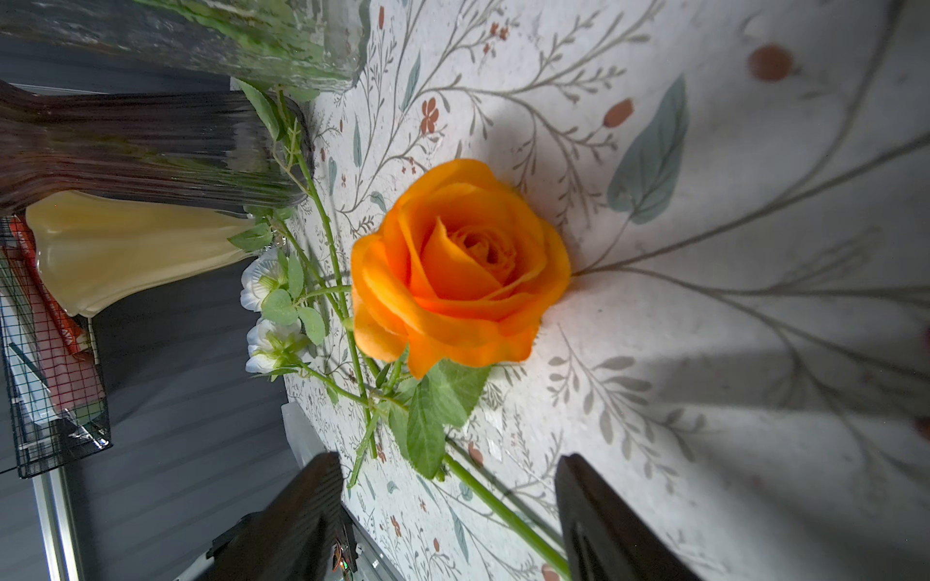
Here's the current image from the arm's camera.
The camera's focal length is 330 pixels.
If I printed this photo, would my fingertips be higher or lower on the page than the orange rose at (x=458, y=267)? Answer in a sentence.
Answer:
In the photo, the fingertips appear lower than the orange rose at (x=458, y=267).
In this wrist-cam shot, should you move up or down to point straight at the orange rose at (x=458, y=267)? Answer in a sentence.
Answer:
In my own camera frame, to point at the orange rose at (x=458, y=267) I have to go up.
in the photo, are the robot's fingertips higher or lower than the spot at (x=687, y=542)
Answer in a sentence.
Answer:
In the photo, the robot's fingertips appear higher than the spot at (x=687, y=542).
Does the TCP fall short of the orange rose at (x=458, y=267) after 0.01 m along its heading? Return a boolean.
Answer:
true
